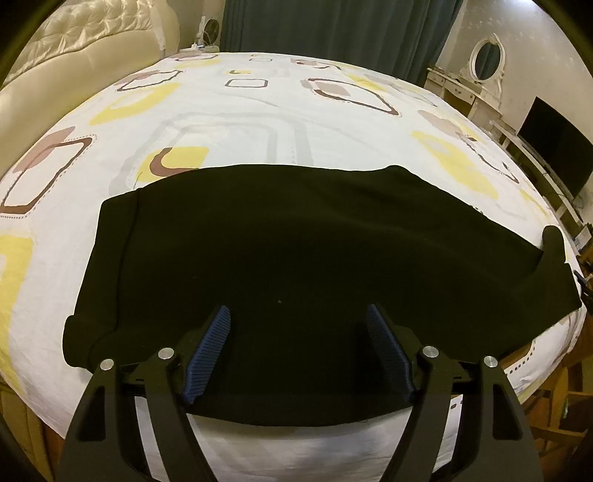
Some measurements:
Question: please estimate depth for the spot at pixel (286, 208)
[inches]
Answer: 6.8

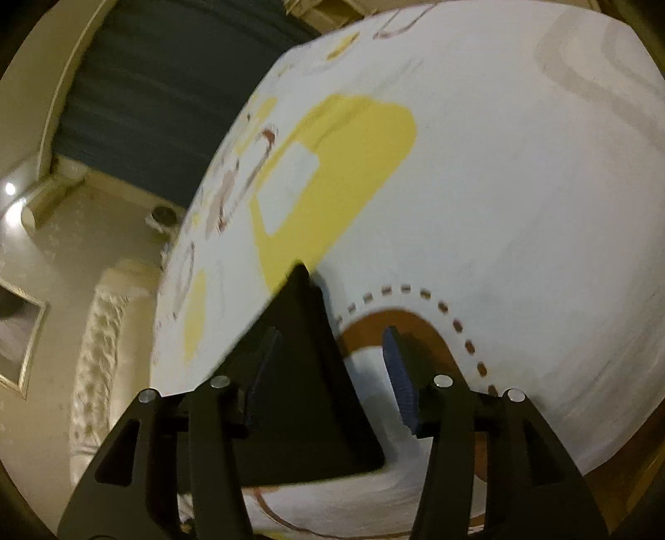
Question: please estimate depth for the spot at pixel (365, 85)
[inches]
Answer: 7.9

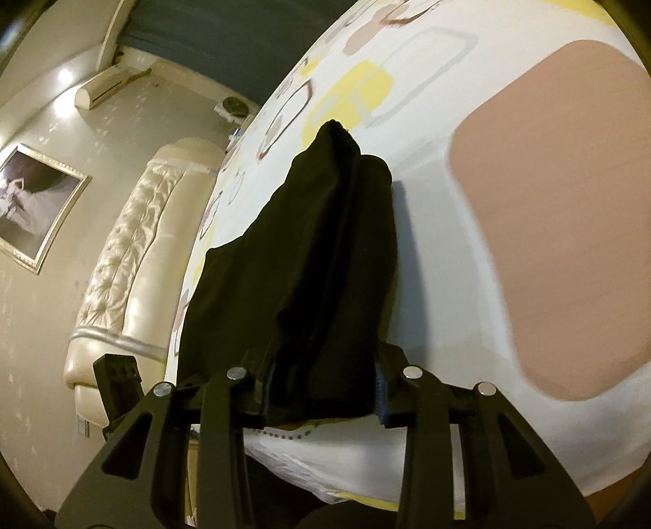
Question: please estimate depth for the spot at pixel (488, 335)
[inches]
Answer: 3.6

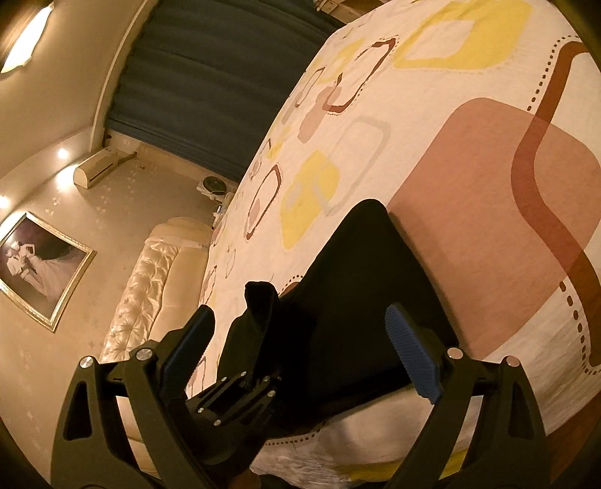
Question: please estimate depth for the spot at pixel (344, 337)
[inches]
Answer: 6.8

